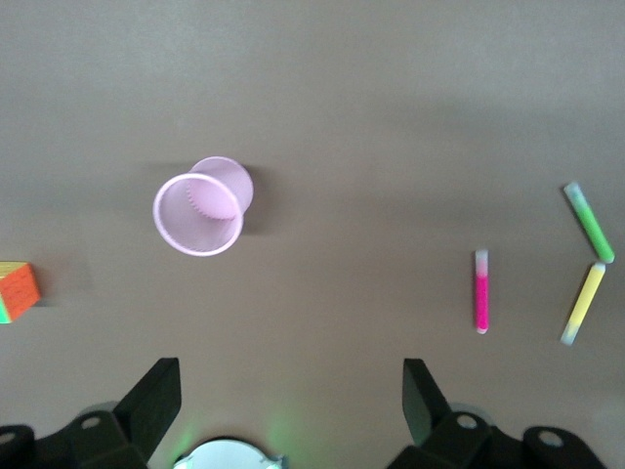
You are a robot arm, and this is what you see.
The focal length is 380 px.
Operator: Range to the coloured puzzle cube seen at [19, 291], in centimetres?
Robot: It's 50.4 centimetres away.
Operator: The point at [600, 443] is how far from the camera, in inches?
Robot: The camera is 26.0 inches from the point at [600, 443].
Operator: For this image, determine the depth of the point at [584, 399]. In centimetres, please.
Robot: 61.8 centimetres.
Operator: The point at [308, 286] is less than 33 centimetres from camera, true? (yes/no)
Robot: No
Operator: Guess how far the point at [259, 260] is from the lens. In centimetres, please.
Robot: 51.5 centimetres, roughly.
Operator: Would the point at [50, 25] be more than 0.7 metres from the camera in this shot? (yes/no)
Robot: No
